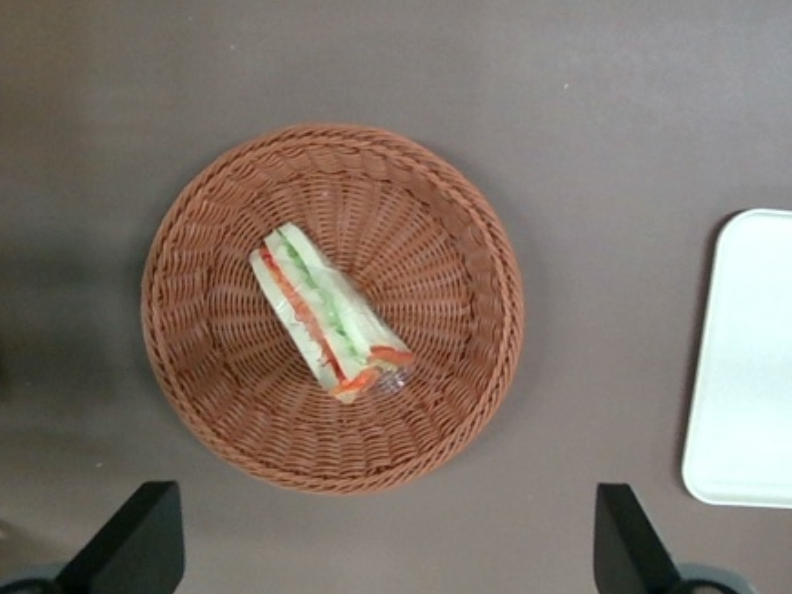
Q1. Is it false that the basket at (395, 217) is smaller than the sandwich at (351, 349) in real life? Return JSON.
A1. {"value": "yes"}

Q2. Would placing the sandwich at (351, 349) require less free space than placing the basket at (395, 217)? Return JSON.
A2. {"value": "yes"}

